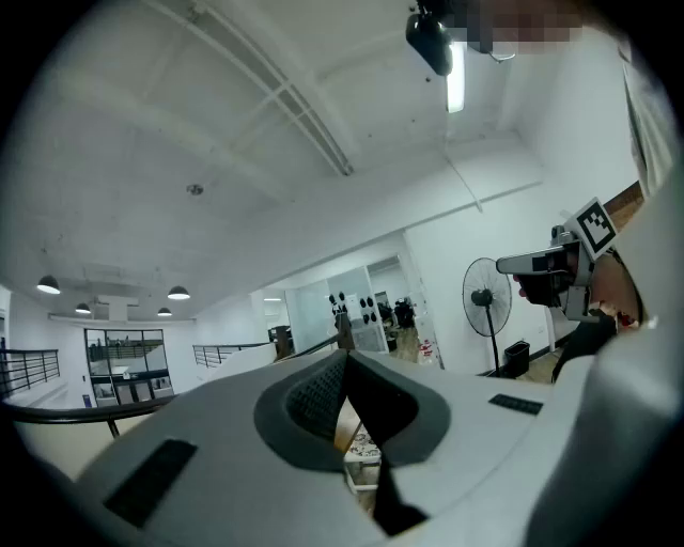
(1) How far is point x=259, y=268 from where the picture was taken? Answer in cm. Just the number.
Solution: 311.8
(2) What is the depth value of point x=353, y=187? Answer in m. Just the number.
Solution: 2.381
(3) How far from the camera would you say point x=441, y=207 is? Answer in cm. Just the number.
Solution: 179.9
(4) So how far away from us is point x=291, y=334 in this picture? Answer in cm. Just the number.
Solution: 450.4
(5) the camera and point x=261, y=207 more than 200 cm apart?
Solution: yes
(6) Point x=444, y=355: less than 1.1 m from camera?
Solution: no
